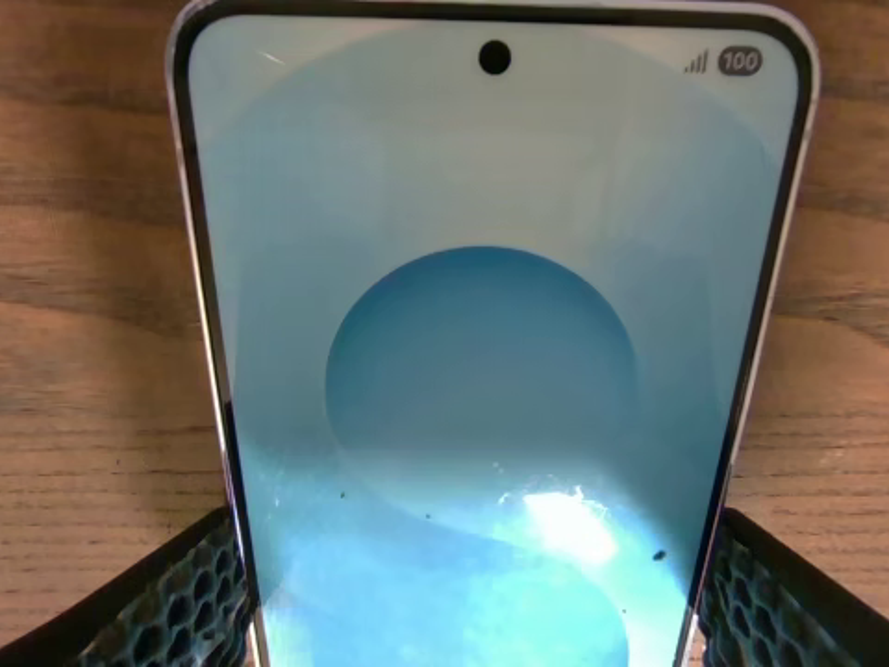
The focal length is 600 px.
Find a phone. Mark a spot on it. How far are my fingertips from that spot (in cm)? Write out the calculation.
Where the fingertips would meet: pixel (461, 548), depth ~ 9.5 cm
Phone: pixel (489, 176), depth ~ 6.8 cm
Forward = object depth - fingertip depth = 6.8 - 9.5 = -2.7 cm
Right of the fingertips ~ 0.4 cm
Down from the fingertips ~ -5.2 cm
Distance = sqrt(forward**2 + right**2 + down**2) = sqrt((-2.7)**2 + 0.4**2 + (-5.2)**2) = 5.9 cm
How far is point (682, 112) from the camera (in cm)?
6.6
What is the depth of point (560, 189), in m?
0.07
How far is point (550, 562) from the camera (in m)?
0.09
